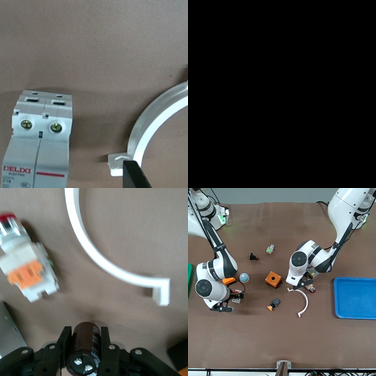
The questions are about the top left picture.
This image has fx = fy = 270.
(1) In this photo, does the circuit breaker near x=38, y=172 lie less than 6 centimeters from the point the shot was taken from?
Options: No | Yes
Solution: No
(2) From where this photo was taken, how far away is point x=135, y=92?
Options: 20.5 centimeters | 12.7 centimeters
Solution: 20.5 centimeters
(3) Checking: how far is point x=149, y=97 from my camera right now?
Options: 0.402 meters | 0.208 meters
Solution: 0.208 meters
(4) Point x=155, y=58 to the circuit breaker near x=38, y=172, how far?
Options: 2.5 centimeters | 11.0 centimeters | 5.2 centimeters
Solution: 11.0 centimeters
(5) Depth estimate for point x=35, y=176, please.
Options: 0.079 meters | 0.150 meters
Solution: 0.150 meters
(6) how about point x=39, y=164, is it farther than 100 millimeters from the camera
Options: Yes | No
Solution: Yes
